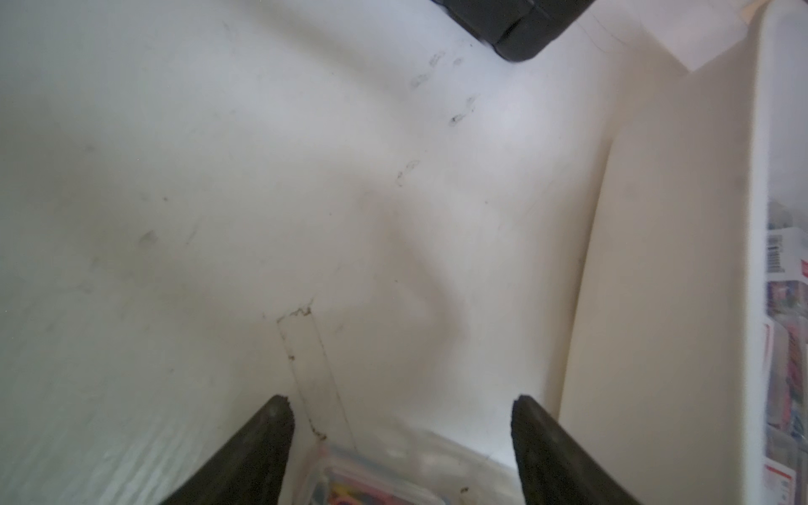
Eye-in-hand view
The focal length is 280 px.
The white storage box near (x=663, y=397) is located 83 millimeters from the end effector's fingertips.
